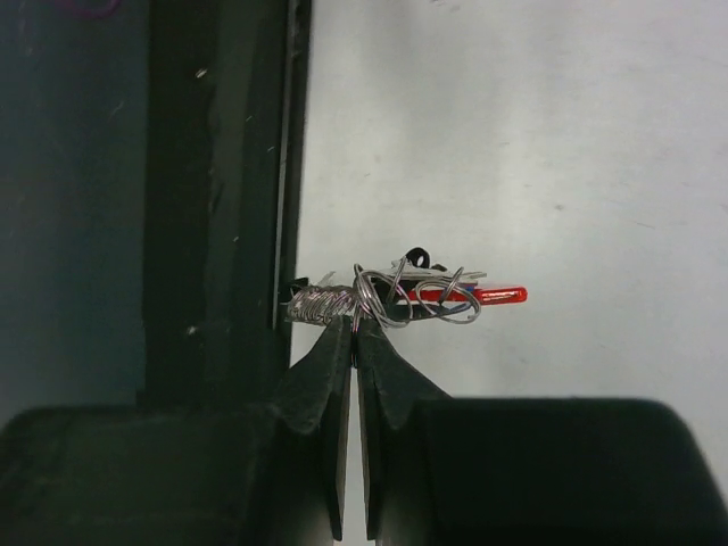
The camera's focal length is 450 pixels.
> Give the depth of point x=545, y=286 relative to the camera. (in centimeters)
37.4 cm
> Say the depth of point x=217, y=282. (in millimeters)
426 mm
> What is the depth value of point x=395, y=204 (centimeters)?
39.2 cm
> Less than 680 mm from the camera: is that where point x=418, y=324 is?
yes
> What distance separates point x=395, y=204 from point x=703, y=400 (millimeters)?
299 mm
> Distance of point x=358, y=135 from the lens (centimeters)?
39.3 cm
